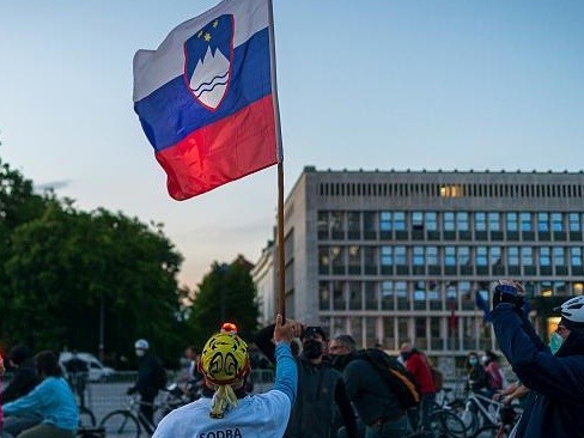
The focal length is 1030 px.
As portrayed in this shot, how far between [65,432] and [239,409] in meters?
6.29

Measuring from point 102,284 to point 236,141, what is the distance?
166 ft

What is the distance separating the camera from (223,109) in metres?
7.64

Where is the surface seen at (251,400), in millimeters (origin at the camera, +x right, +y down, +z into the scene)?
(-182, 825, 4678)

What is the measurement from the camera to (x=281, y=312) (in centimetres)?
561

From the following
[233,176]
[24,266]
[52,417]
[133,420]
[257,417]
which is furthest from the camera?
[24,266]

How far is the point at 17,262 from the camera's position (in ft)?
178

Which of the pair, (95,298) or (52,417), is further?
(95,298)

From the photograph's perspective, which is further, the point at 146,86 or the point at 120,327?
the point at 120,327

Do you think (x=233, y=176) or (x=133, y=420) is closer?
(x=233, y=176)

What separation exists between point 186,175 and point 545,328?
48093mm

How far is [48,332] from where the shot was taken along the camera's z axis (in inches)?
2195

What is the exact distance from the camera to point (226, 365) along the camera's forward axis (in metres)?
4.54

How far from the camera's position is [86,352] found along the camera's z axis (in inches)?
2325

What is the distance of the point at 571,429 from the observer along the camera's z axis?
4.68m

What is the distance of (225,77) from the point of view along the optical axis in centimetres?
774

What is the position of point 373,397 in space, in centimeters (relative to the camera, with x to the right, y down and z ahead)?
(79, 173, 1001)

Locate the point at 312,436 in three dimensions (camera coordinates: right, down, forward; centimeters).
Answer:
(16, 162, 770)

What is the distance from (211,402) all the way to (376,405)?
18.3ft

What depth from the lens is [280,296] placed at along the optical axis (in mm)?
5564

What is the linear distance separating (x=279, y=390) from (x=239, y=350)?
1.24 ft

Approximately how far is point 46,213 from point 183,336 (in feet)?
52.8

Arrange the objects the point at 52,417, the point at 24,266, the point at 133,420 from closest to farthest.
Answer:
the point at 52,417 < the point at 133,420 < the point at 24,266
